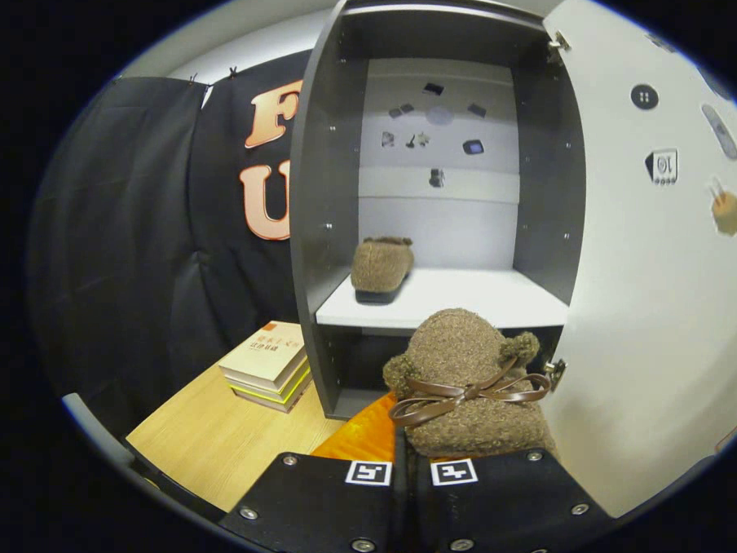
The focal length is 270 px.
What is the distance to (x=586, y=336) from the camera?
212 millimetres

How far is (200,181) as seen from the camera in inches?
32.78

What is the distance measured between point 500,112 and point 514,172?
172mm

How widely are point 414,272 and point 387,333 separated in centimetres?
19.8

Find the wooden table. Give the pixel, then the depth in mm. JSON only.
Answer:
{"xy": [230, 440], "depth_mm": 396}

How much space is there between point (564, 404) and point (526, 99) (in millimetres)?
623

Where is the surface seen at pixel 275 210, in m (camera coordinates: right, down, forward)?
(-0.306, -0.239, 0.803)

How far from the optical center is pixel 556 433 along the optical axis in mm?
218

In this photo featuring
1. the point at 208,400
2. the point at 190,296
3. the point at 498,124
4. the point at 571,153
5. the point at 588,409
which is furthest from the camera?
the point at 190,296

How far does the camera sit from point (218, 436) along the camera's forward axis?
40.1 cm

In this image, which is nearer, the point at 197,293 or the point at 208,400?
the point at 208,400

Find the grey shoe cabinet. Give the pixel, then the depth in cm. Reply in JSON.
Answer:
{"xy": [319, 222], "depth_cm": 32.8}

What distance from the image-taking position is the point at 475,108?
438 millimetres

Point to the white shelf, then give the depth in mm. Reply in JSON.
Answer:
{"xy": [483, 299], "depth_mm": 340}

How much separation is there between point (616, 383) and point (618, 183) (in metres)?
0.223

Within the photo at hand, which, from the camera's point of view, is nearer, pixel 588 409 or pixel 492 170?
pixel 588 409

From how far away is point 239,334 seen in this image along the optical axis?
99.3cm

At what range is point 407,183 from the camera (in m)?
0.500

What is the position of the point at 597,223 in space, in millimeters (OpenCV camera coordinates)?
(241, -68, 202)

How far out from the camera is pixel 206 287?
0.926 m
